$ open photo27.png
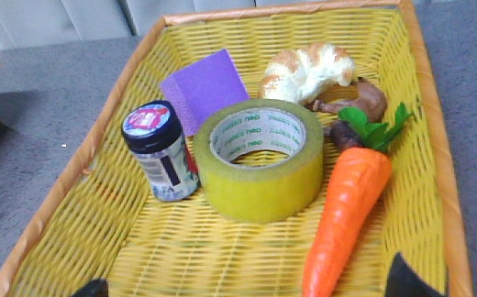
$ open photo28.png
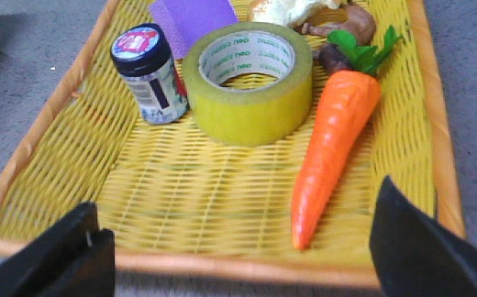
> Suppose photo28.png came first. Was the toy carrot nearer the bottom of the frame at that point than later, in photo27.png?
no
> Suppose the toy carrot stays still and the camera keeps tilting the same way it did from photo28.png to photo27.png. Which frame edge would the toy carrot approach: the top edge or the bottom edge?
the bottom edge
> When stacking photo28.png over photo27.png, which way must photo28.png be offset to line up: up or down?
down
